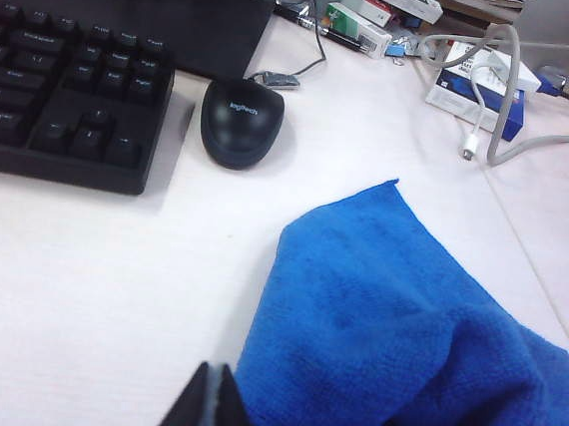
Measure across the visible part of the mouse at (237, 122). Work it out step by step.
Real span ≈ 5.6 cm
Edges: (201, 111), (275, 135)
Span in pixels = sqrt((275 - 201)^2 + (135 - 111)^2) = 78 px
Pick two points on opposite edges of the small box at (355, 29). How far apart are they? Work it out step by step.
Real span ≈ 9.3 cm
Edges: (326, 10), (386, 49)
Span in pixels = sqrt((386 - 326)^2 + (49 - 10)^2) = 72 px
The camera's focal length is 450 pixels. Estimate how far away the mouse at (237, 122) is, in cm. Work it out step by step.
Distance from the camera = focal length * real span / span in pixels = 450 * 5.6 / 78 = 32.3 cm
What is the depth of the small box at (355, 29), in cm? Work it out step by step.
Distance from the camera = focal length * real span / span in pixels = 450 * 9.3 / 72 = 58.1 cm
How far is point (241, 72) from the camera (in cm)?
42.0
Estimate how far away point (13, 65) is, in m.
0.289
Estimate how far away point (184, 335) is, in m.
0.222
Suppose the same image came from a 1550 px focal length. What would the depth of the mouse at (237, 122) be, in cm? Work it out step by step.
Distance from the camera = focal length * real span / span in pixels = 1550 * 5.6 / 78 = 111.3 cm
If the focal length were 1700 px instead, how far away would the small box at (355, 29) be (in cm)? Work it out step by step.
Distance from the camera = focal length * real span / span in pixels = 1700 * 9.3 / 72 = 219.6 cm
